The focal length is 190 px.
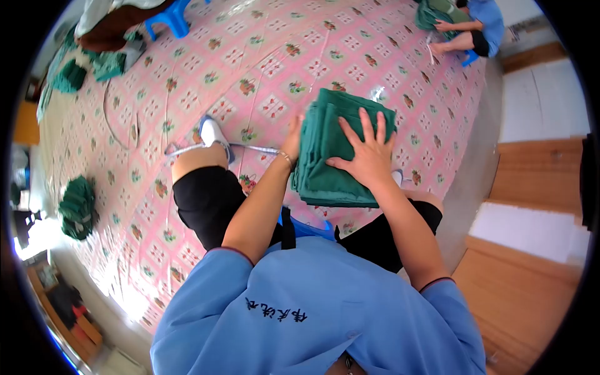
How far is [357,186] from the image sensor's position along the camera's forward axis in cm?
38.4

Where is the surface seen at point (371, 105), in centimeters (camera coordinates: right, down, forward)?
(15.0, -17.0, 38.1)

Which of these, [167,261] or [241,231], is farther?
[167,261]

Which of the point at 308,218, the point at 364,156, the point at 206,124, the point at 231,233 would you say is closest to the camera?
the point at 231,233

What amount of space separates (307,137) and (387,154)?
0.557 ft

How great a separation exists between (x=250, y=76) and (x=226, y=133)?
0.928 feet

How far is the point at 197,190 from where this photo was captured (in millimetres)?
304

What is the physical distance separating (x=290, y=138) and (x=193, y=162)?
21.0 cm

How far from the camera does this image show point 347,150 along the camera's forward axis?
15.44 inches

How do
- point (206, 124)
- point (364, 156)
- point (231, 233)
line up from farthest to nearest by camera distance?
point (206, 124), point (364, 156), point (231, 233)

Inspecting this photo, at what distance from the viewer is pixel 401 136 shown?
87.3 cm

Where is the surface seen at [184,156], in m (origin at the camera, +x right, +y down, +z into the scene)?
(-0.229, -0.051, 0.317)

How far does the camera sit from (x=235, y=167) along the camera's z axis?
0.746 meters

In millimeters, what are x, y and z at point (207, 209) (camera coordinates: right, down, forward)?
(-170, 48, 310)

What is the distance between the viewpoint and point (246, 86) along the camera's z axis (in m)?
0.735

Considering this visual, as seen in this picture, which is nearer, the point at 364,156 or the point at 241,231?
the point at 241,231

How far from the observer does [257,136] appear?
757mm

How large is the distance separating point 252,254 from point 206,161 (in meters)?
0.194

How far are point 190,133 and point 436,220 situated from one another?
0.943 metres

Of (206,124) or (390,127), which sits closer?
(390,127)

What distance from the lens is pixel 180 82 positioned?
0.679 metres

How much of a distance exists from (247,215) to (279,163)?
121 millimetres

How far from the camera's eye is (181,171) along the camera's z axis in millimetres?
300
